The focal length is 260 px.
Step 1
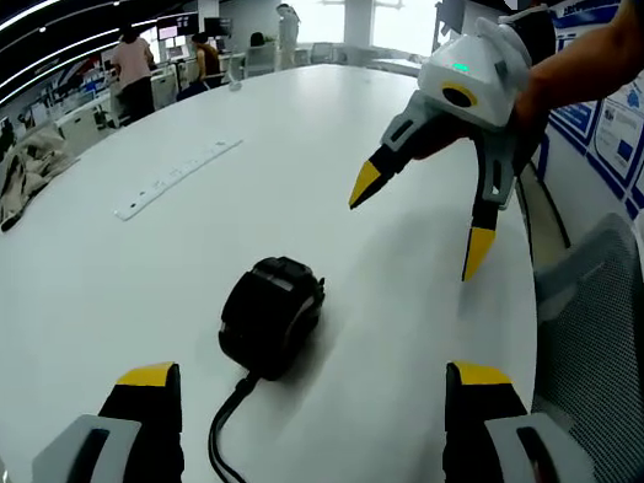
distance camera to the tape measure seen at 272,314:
15 cm.
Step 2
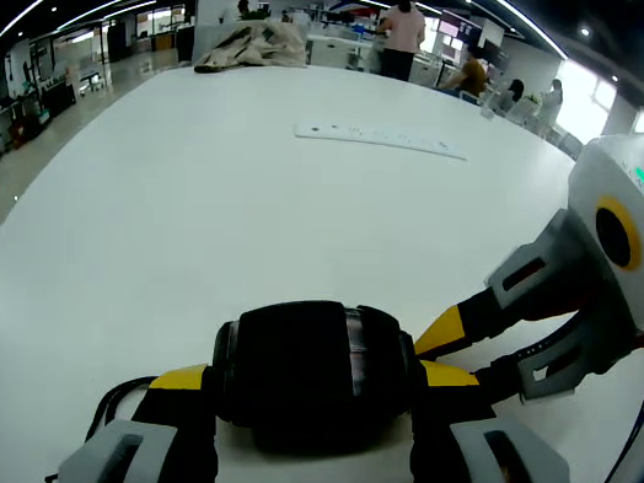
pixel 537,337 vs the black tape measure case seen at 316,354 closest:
The black tape measure case seen at 316,354.
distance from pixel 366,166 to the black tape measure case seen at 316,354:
28 cm.
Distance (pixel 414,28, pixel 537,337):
293 cm.
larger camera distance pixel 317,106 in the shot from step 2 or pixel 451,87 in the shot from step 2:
Pixel 451,87 in the shot from step 2.
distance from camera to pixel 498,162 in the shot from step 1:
17 cm.
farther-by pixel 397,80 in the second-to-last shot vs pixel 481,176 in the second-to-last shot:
107 cm.
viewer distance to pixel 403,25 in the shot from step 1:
331 cm.
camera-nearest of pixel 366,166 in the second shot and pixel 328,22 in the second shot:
Pixel 366,166 in the second shot.
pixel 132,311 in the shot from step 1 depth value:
22 cm.
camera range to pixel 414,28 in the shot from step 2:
187 cm.
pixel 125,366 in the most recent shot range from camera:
12 cm.
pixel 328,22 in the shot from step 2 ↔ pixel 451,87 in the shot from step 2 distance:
336 cm.
